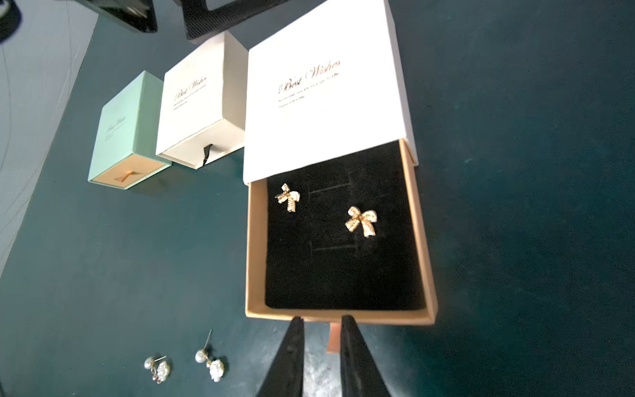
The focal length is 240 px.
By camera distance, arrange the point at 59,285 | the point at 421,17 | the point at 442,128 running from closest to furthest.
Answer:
the point at 442,128
the point at 421,17
the point at 59,285

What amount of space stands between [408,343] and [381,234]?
0.052 m

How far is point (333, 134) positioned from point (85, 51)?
76.5cm

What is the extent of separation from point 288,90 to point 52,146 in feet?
2.130

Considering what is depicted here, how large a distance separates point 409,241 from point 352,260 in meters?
0.028

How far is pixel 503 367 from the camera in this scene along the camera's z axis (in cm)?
10.0

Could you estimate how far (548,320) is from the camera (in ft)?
0.320

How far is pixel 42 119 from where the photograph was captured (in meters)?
0.488

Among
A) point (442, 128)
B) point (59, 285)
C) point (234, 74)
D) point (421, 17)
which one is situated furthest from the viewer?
point (59, 285)

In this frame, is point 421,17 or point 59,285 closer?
point 421,17

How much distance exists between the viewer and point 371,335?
0.126 metres

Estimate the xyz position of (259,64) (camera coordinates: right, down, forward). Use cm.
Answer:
(-3.9, -8.3, 15.8)

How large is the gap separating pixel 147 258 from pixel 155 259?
0.015m

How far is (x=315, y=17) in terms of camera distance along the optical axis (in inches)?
5.80

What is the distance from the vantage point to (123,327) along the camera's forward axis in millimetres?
225

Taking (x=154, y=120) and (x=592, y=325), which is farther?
(x=154, y=120)

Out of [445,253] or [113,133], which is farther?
[113,133]

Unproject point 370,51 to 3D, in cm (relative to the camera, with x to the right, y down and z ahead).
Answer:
(2.7, -7.0, 12.1)

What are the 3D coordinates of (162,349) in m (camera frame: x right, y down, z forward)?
(-0.129, 0.117, 0.193)

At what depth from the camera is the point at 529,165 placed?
112mm

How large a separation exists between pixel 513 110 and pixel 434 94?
3.8 centimetres

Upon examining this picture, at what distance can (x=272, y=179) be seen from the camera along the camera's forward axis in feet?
0.488

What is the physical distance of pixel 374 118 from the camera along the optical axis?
0.360 feet
